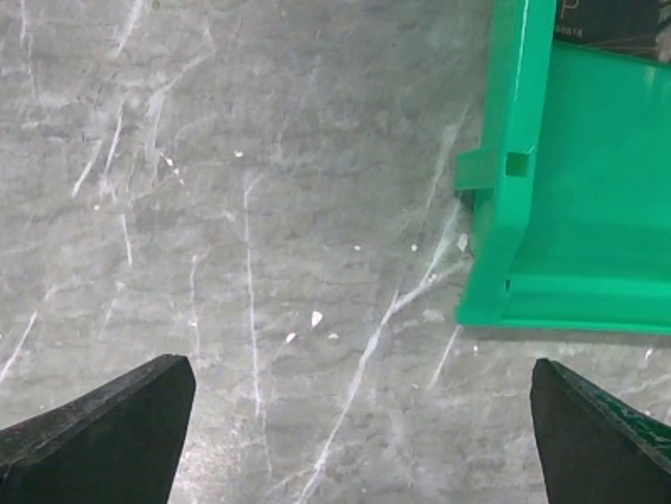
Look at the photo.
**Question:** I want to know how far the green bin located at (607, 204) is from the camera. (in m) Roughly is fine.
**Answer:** I'd say 0.27 metres.

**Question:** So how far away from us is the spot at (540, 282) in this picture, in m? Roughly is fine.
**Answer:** Maybe 0.22 metres.

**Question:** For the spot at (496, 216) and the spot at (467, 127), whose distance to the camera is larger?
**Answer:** The spot at (467, 127) sits farther back.

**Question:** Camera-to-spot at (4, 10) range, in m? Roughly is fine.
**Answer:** 0.26 metres from the camera.

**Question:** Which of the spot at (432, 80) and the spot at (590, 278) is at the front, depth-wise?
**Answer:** The closer one is the spot at (590, 278).

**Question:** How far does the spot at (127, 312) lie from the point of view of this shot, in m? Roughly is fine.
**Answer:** Depth: 0.27 metres.

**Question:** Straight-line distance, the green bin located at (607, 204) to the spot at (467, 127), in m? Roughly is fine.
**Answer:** I get 0.07 metres.

